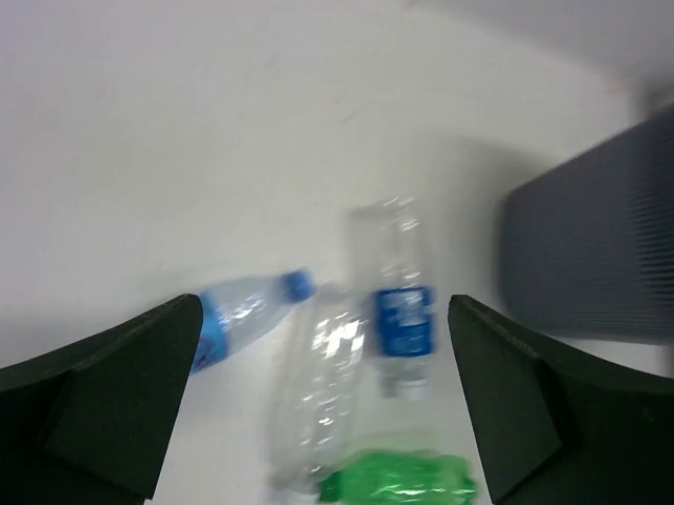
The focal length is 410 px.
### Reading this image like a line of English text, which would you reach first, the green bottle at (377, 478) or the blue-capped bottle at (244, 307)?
The blue-capped bottle.

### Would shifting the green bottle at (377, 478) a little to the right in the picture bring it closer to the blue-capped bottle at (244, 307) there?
No.

